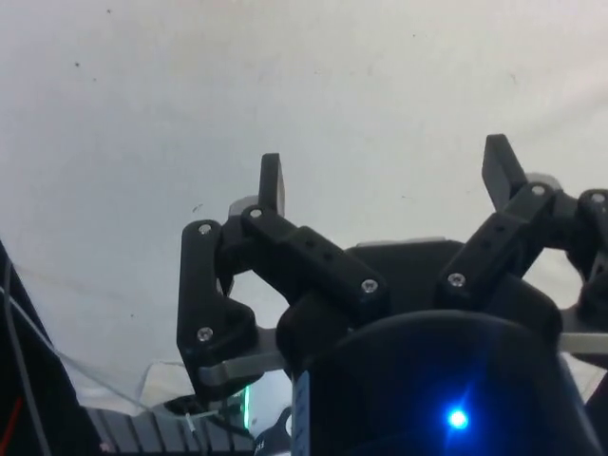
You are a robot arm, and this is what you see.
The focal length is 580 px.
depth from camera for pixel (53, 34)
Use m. 0.497 m
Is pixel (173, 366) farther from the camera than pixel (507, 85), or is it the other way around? pixel (173, 366)
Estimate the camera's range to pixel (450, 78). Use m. 0.528 m
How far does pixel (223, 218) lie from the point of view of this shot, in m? 0.645 m
